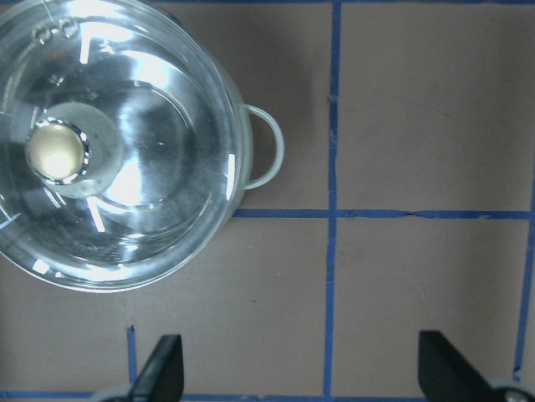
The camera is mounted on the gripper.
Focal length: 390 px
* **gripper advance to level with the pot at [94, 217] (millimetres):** 223
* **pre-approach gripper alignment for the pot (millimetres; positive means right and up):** [-184, 17]
